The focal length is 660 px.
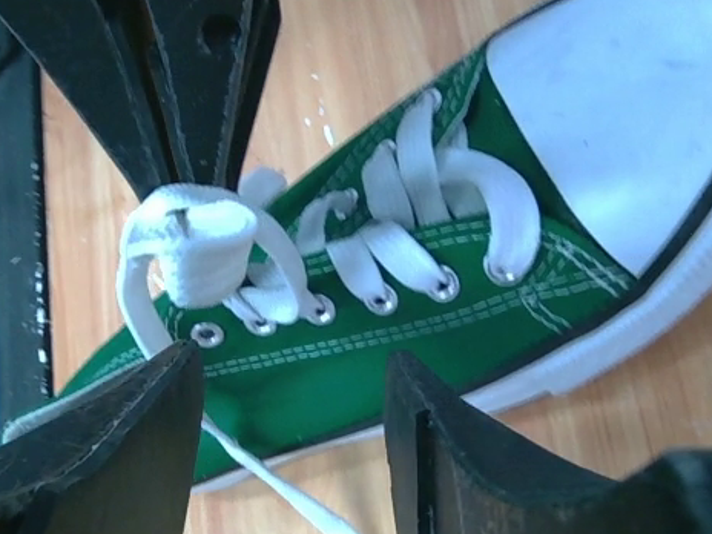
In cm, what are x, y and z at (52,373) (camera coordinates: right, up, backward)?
(-17.1, -6.0, -35.9)

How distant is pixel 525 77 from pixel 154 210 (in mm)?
94

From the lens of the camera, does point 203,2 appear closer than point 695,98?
Yes

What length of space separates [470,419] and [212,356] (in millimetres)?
114

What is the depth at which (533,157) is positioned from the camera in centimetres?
15.8

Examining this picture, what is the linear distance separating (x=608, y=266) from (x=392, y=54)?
12.7 centimetres

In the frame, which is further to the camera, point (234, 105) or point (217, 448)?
point (217, 448)

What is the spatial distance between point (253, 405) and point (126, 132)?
100mm

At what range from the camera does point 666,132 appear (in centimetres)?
14.2

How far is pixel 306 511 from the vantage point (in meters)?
0.225

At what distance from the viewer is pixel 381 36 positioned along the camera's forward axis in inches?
9.67

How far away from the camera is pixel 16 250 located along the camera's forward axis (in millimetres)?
400

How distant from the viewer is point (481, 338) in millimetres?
170

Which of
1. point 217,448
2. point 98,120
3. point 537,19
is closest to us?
point 98,120

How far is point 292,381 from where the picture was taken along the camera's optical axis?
0.195 meters

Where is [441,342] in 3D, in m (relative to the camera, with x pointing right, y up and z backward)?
(0.022, -0.020, -0.175)

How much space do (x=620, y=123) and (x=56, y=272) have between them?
1.054 feet

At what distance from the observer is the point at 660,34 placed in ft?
0.478

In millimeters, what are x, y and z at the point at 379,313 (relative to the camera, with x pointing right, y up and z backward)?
(6, -13, -177)

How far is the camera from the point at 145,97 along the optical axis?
0.421 ft

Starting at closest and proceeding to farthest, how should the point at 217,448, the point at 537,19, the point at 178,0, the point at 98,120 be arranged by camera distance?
the point at 178,0, the point at 98,120, the point at 537,19, the point at 217,448
